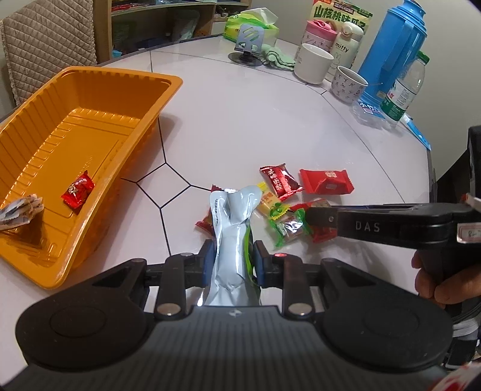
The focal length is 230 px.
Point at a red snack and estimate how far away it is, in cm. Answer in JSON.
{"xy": [286, 186], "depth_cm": 26.1}
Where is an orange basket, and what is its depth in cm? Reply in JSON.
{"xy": [90, 118], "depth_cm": 27.7}
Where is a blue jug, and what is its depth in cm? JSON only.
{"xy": [390, 60], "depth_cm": 38.6}
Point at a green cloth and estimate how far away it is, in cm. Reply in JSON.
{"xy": [273, 57], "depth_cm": 47.3}
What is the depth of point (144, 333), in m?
0.047
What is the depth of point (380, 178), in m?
0.339
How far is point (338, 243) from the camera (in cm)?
24.6
